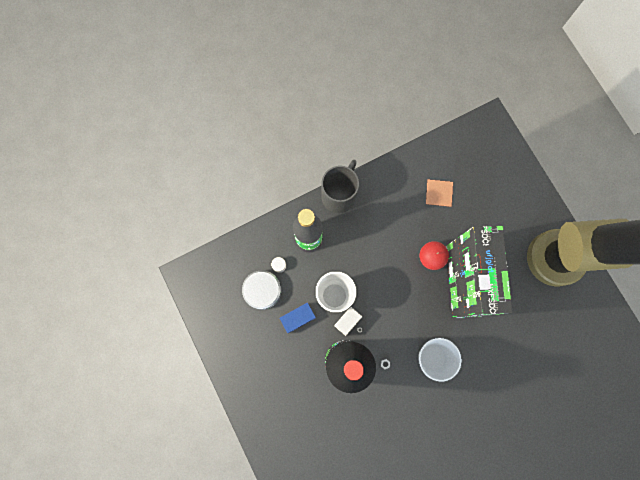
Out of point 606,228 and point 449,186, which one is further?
point 449,186

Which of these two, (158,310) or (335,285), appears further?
(158,310)

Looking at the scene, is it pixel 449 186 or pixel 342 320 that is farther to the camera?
pixel 449 186

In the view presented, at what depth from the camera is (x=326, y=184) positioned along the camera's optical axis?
1170 mm

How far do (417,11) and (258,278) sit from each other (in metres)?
1.411

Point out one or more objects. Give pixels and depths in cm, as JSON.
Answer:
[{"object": "cup", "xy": [335, 292], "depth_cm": 114.0}, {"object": "mug", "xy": [340, 188], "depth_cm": 118.4}]

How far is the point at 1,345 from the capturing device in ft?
5.761

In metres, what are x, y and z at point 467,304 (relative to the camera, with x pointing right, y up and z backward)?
(0.295, -0.129, -1.013)

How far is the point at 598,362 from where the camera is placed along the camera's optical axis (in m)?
1.114

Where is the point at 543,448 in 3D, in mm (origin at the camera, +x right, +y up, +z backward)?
(478, -446, -1082)

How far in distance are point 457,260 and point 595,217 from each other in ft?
3.428

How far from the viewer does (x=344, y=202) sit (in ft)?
3.561

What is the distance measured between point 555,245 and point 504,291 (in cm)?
23.4

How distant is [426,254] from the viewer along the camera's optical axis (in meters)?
1.107

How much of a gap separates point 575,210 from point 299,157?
3.359 ft

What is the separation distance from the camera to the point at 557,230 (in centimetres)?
113.3

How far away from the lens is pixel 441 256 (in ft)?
3.609

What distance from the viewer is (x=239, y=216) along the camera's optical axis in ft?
6.028
